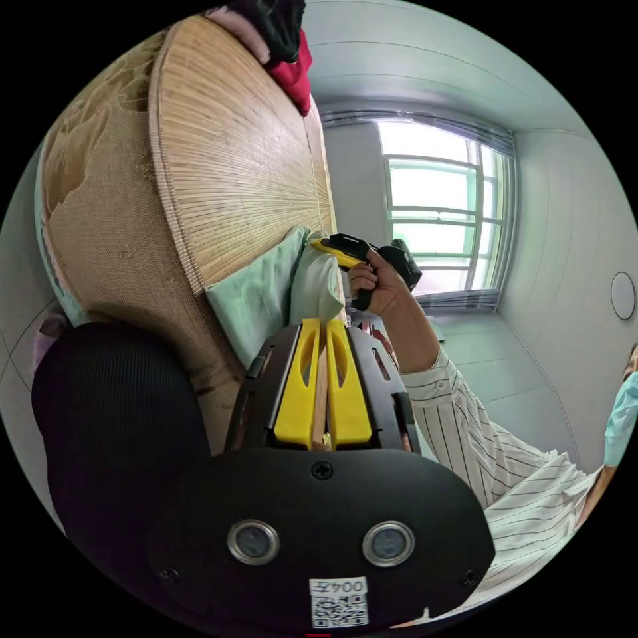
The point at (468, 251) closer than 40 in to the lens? No.
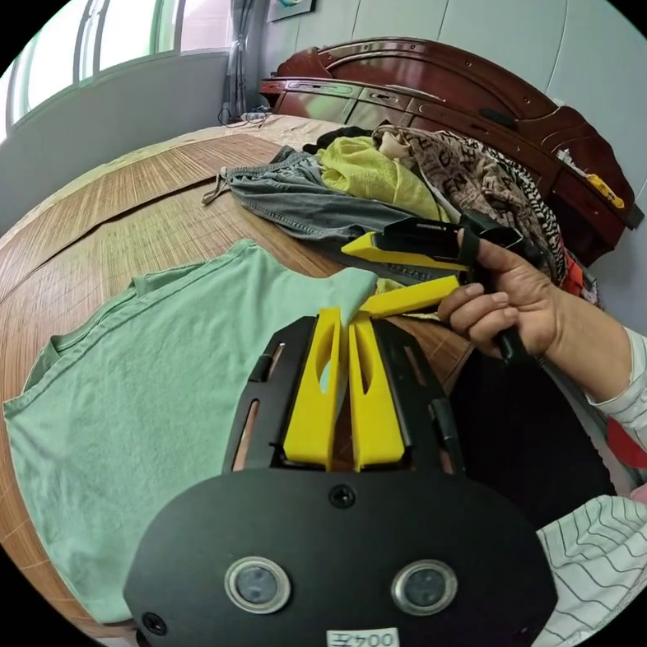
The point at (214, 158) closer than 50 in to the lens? Yes.
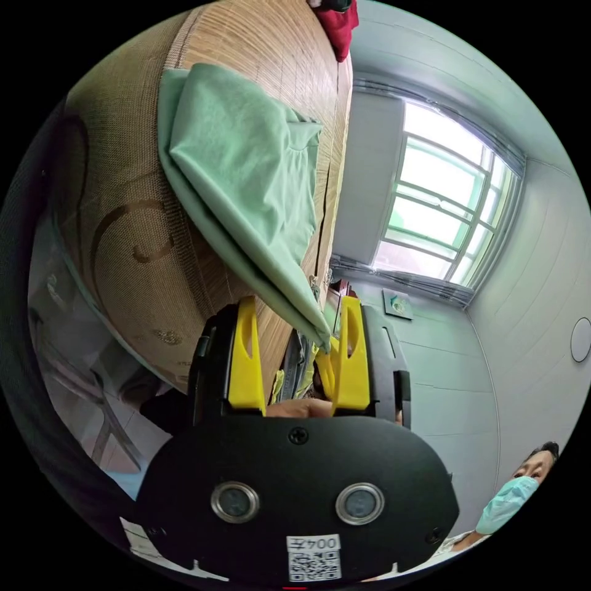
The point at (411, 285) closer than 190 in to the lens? Yes.
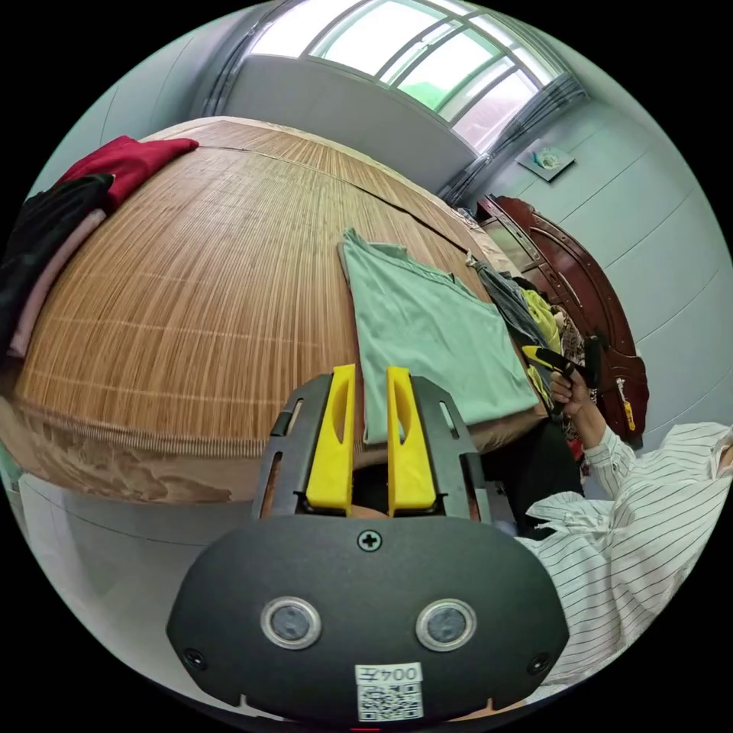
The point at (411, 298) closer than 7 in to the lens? No.
